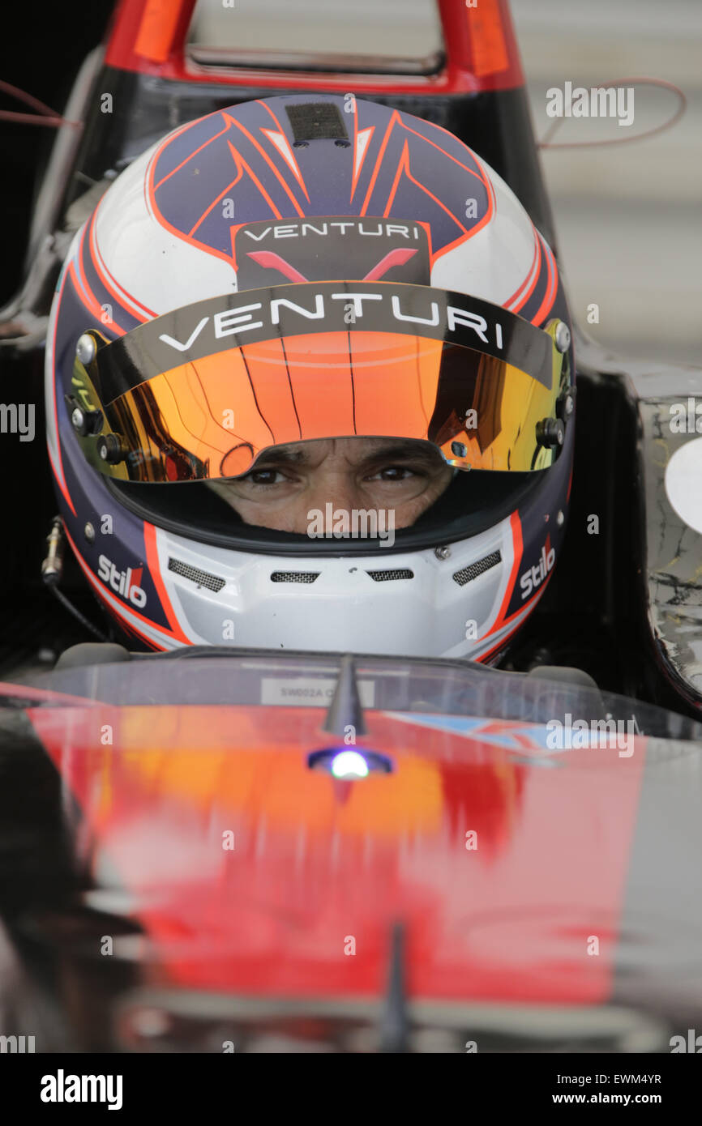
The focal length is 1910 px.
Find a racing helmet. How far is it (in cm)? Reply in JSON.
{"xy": [297, 355], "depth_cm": 89.5}
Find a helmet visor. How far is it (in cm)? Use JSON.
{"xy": [320, 381], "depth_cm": 89.3}
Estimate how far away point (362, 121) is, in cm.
100.8
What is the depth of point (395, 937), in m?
0.644
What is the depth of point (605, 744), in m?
0.782
